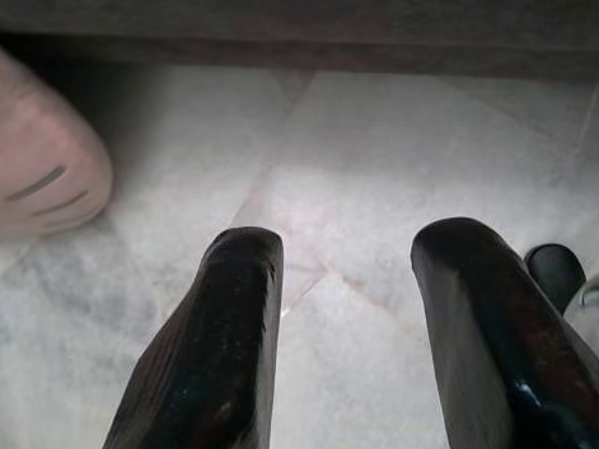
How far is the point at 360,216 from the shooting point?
62.7 cm

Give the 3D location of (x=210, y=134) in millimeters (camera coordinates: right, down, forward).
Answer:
(-116, -117, 672)

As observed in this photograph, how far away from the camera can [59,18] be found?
0.431 metres

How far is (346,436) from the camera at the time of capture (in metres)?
0.603

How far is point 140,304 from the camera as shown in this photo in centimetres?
65.9

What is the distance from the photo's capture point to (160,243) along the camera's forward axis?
662mm

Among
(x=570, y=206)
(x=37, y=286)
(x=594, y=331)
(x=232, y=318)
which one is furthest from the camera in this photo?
(x=37, y=286)

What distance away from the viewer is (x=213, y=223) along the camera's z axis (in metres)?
0.655

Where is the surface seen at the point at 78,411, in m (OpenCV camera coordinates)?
(-0.277, 0.234, 0.661)

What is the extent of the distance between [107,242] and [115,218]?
0.106 feet

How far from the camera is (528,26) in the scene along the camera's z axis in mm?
347

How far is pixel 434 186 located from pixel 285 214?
0.601ft

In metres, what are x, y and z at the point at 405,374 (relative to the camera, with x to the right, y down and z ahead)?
(0.121, 0.173, 0.600)

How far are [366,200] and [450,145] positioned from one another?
0.120 m

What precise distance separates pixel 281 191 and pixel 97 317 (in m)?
0.283

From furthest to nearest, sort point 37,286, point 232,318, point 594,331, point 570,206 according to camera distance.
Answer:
point 37,286 → point 570,206 → point 594,331 → point 232,318

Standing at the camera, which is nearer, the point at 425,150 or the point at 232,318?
the point at 232,318

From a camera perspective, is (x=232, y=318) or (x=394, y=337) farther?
(x=394, y=337)

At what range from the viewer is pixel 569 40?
1.187 ft

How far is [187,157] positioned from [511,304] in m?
0.635

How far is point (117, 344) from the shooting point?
66.0 cm

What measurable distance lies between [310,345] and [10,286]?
1.321 ft
